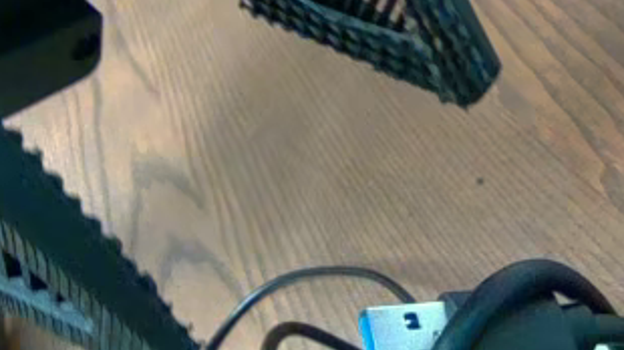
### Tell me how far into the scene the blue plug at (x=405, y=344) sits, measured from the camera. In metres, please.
0.110 metres

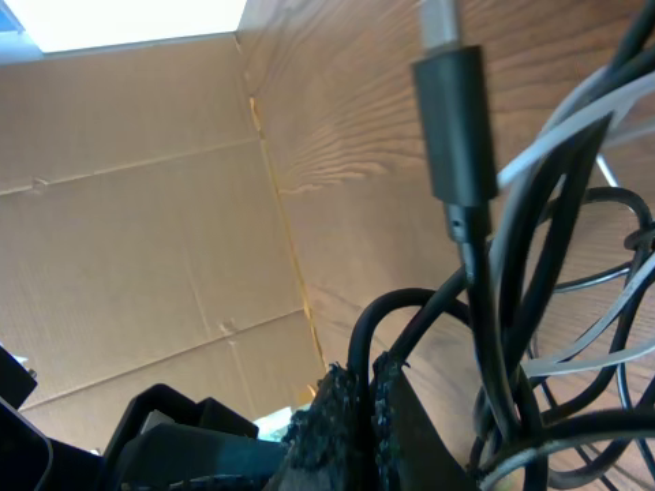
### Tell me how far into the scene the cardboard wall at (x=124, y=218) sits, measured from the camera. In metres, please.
0.867 metres

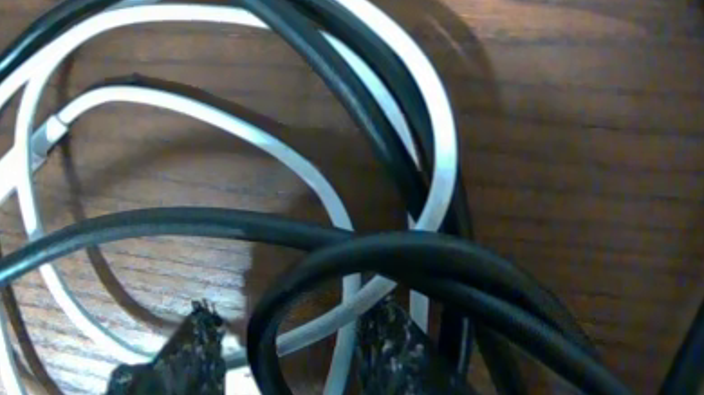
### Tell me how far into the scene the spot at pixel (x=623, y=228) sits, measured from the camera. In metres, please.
0.100 metres

